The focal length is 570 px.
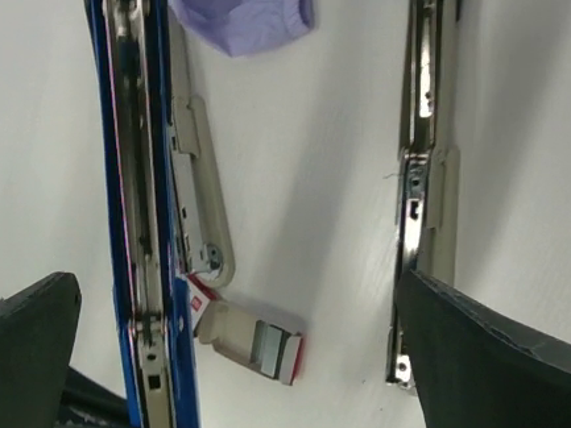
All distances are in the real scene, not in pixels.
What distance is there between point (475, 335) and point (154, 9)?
0.454 feet

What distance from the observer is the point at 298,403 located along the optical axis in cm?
41.2

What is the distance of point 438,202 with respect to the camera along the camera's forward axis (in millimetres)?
337

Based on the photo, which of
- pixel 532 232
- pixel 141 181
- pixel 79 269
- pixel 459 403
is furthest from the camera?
pixel 79 269

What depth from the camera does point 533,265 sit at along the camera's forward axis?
0.324m

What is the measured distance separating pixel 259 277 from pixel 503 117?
20.1 centimetres

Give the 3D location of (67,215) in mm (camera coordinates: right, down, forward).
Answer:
(-220, 1, 561)

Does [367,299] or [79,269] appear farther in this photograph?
[79,269]

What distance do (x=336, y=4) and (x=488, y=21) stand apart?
4.00 inches

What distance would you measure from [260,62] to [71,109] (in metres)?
0.233

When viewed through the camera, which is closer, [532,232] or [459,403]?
[459,403]

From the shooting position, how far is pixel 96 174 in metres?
0.532

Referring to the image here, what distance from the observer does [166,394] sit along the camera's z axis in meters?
0.241

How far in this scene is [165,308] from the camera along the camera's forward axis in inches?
8.84

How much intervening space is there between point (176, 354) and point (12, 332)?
0.474ft

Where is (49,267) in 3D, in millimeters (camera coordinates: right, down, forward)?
(-248, 57, 581)

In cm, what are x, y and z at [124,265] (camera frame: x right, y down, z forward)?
(-6.1, 1.9, 21.1)

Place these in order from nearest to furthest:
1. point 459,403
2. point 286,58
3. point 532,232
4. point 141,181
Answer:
point 459,403, point 141,181, point 532,232, point 286,58

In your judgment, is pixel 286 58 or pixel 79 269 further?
pixel 79 269

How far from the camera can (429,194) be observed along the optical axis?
328mm

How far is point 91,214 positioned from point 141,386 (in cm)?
33.6

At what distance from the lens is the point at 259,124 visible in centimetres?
42.6

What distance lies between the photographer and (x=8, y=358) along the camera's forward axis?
100 millimetres
